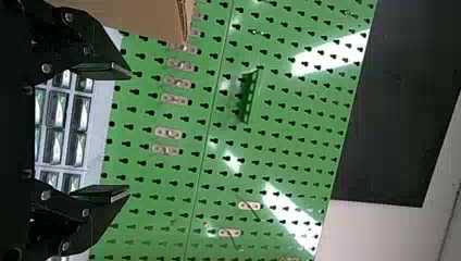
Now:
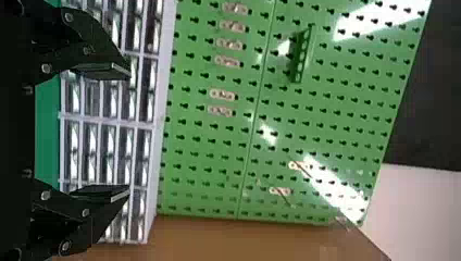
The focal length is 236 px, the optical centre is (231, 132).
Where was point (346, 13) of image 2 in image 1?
[292, 58]
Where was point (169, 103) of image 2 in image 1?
[109, 141]
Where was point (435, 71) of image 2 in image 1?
[372, 113]
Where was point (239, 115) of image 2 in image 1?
[187, 154]
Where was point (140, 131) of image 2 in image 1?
[66, 175]
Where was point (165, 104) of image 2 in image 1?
[105, 143]
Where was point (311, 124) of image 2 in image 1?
[260, 163]
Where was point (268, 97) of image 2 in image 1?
[216, 136]
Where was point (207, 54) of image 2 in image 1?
[153, 92]
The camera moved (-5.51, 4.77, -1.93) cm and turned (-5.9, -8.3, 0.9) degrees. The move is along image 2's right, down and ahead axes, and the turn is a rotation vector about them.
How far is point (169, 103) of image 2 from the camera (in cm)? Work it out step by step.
Match in image 1: (109, 141)
Lens distortion: small
With the camera's turn undone = (109, 141) rotated by (5.9, 8.3, -0.9) degrees = (149, 118)
Shift in x = 149 - 169 = -20 px
Pixels from centre = 149 - 231 = -82 px
Depth = (focal length * move right - pixels from centre * move ahead) / shift = (236 * (-5.51) - (-82) * (-1.93)) / (-20) = (-1300.36 - 158.26) / (-20) = -1458.62 / (-20) = 72.9 cm
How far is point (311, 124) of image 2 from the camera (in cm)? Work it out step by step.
Match in image 1: (260, 163)
Lens distortion: small
With the camera's turn undone = (260, 163) rotated by (5.9, 8.3, -0.9) degrees = (296, 138)
Shift in x = 296 - 311 = -15 px
Pixels from centre = 296 - 231 = 65 px
Depth = (focal length * move right - pixels from centre * move ahead) / shift = (236 * (-5.51) - 65 * (-1.93)) / (-15) = (-1300.36 - (-125.45)) / (-15) = -1174.91 / (-15) = 78.3 cm
